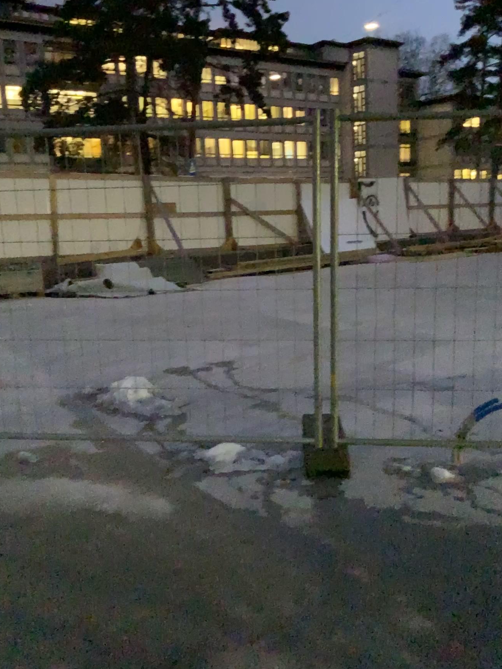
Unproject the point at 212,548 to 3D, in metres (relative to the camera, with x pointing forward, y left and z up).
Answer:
(2.76, 0.17, -0.95)

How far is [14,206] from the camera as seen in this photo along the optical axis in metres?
3.59

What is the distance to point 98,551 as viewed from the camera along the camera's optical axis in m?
2.76

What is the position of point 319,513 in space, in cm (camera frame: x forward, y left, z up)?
(304, -33, -88)

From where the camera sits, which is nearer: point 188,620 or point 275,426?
point 188,620

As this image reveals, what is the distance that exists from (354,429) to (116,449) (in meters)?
1.55

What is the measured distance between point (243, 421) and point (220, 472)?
0.75m

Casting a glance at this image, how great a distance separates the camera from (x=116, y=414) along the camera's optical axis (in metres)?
4.41

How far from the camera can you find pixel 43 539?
2861 millimetres

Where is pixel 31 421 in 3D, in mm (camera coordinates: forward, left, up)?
(4237, 1501, -592)

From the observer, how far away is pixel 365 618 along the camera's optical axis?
2.28 m

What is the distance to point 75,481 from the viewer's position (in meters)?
3.43

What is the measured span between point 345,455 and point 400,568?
106cm

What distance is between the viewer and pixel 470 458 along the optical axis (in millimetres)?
3554

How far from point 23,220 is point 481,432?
308cm

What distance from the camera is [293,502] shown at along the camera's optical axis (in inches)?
124

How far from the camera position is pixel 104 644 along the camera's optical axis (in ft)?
7.19

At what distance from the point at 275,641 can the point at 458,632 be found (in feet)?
2.12

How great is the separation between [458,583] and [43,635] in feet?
5.21
